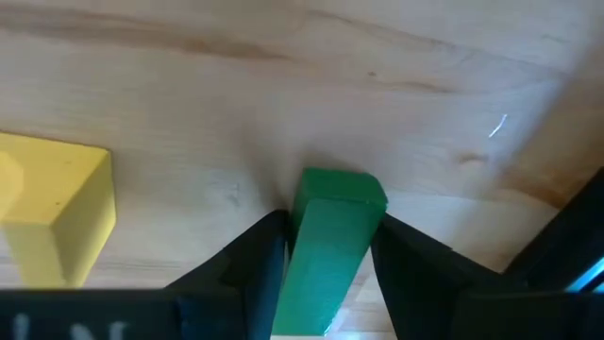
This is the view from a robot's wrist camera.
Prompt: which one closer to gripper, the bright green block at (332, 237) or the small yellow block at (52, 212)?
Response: the bright green block

